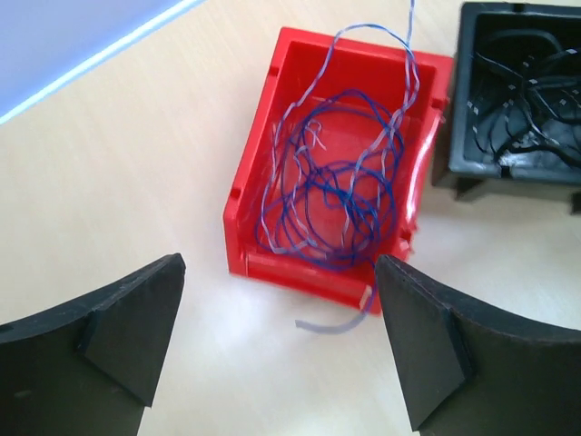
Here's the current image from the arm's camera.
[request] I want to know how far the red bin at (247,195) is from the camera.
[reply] 24.8 cm
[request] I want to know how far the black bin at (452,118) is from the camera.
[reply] 23.2 cm
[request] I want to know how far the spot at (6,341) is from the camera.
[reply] 6.3 cm
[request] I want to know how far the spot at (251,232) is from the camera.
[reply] 28.5 cm
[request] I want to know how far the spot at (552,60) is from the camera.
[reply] 24.7 cm
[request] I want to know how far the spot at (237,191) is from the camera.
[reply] 24.2 cm
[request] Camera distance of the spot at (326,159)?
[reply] 30.9 cm
